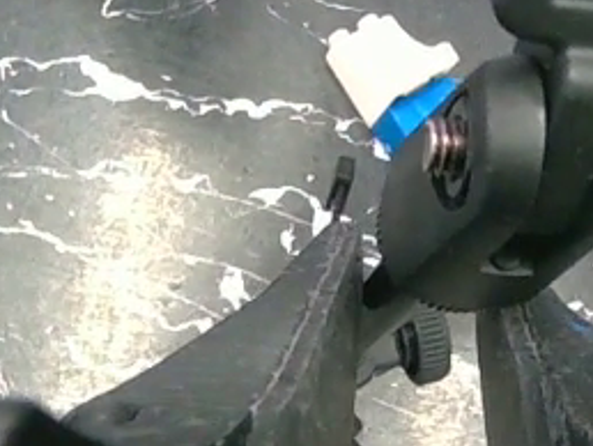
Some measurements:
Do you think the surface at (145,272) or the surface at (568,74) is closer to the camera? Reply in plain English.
The surface at (568,74) is closest.
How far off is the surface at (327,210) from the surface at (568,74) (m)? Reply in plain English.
They're about 0.302 m apart.
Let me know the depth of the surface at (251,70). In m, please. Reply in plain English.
It's roughly 0.396 m from the lens.
